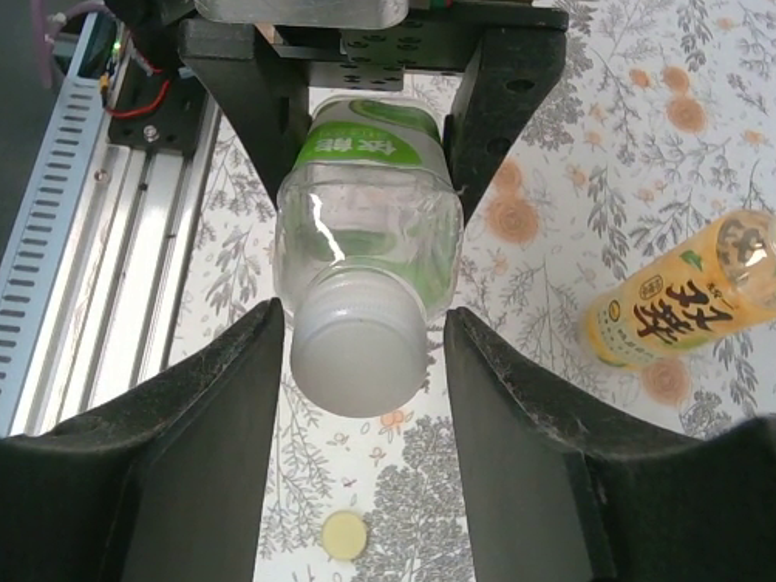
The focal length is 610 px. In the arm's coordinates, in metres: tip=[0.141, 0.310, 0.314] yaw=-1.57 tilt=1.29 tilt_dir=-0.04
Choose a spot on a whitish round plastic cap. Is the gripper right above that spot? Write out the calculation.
Whitish round plastic cap: pixel (356, 369)
Spot straight below the gripper: (362, 318)
Offset right in the image ≈ -0.002 m
Offset up in the image ≈ -0.013 m
Image right, in the arm's axes = (cos(yaw), sin(yaw)) = (cos(-1.57), sin(-1.57)) = (0.001, -1.000)
Image up, in the arm's axes = (-sin(yaw), cos(yaw)) = (1.000, 0.001)
Move = offset right × image right + offset up × image up = -0.002 × (0.001, -1.000) + (-0.013) × (1.000, 0.001) = (-0.013, 0.002) m
Goal = tip + move = (0.141, 0.310) + (-0.013, 0.002) = (0.128, 0.312) m
Length of the move = √((-0.013)² + 0.002²) = 0.013 m
Lined up (within 0.02 m)? 0.013 < 0.02, so yes
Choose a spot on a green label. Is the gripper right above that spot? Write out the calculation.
Green label: pixel (360, 144)
Spot straight below the gripper: (362, 318)
Offset right in the image ≈ 0.002 m
Offset up in the image ≈ 0.063 m
Image right, in the arm's axes = (cos(yaw), sin(yaw)) = (cos(-1.57), sin(-1.57)) = (0.001, -1.000)
Image up, in the arm's axes = (-sin(yaw), cos(yaw)) = (1.000, 0.001)
Move = offset right × image right + offset up × image up = 0.002 × (0.001, -1.000) + 0.063 × (1.000, 0.001) = (0.063, -0.002) m
Goal = tip + move = (0.141, 0.310) + (0.063, -0.002) = (0.204, 0.308) m
Length of the move = √(0.063² + (-0.002)²) = 0.063 m
Lined up (within 0.02 m)? 0.063 ≥ 0.02, so no
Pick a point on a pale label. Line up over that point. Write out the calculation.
Pale label: pixel (693, 297)
Spot straight below the gripper: (362, 318)
Offset right in the image ≈ 0.211 m
Offset up in the image ≈ 0.068 m
Image right, in the arm's axes = (cos(yaw), sin(yaw)) = (cos(-1.57), sin(-1.57)) = (0.001, -1.000)
Image up, in the arm's axes = (-sin(yaw), cos(yaw)) = (1.000, 0.001)
Move = offset right × image right + offset up × image up = 0.211 × (0.001, -1.000) + 0.068 × (1.000, 0.001) = (0.068, -0.211) m
Goal = tip + move = (0.141, 0.310) + (0.068, -0.211) = (0.209, 0.099) m
Length of the move = √(0.068² + (-0.211)²) = 0.222 m
Already lined up (within 0.02 m)? 0.222 ≥ 0.02, so no
